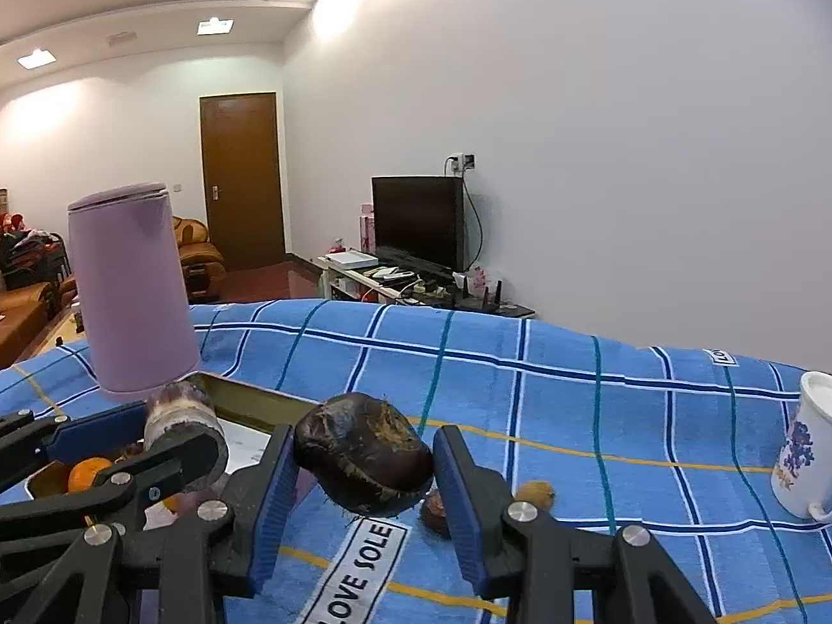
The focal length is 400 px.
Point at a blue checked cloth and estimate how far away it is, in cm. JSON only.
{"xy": [632, 434], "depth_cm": 27.8}
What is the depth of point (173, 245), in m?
0.39
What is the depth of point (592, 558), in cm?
6.0
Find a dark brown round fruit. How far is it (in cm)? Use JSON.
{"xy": [360, 448], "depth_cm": 10.4}
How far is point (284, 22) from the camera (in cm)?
309.1
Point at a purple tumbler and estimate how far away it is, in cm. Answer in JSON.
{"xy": [132, 292], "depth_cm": 34.9}
